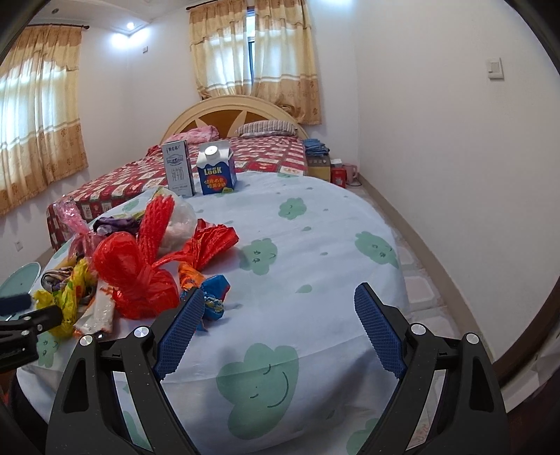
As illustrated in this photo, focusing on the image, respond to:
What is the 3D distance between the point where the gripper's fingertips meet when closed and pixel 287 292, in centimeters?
5.1

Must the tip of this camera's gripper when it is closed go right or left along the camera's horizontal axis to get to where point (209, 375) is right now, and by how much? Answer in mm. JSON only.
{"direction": "left", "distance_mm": 42}

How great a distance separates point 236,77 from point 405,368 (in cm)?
286.1

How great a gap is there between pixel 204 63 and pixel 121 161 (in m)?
1.722

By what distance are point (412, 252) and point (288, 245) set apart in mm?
1314

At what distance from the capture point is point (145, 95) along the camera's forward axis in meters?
2.205

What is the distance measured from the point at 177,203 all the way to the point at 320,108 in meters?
2.423

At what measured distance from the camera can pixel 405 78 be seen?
1.011 m

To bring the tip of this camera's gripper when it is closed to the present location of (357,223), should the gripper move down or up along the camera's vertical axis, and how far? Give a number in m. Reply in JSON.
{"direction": "up", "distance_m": 0.044}

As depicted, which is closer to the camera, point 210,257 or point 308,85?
point 210,257

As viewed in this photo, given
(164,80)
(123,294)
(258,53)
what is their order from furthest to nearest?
(164,80), (258,53), (123,294)

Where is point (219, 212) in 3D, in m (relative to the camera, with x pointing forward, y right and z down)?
(0.359, -0.098, -0.029)

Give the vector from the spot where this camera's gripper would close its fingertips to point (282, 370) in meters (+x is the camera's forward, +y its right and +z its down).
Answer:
(-0.020, 0.002, 0.047)

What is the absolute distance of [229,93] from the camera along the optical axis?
2248mm

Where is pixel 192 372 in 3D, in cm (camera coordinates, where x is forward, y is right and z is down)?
(10.6, -5.3, 8.9)

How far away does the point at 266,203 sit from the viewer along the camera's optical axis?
14.53 inches

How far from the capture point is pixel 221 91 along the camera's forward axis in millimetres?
2227

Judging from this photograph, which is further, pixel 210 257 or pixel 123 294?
pixel 210 257

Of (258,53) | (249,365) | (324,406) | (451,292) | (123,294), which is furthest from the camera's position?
(258,53)

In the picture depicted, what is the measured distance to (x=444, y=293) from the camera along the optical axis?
0.852 meters

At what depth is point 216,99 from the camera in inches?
87.69

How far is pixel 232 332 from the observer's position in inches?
5.46

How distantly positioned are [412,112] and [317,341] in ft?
5.001

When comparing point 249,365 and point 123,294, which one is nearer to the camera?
point 249,365

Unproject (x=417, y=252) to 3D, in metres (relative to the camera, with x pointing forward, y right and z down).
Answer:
(1.182, 0.907, 0.147)

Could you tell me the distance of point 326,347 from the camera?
0.398 feet

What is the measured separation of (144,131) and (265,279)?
10.759 ft
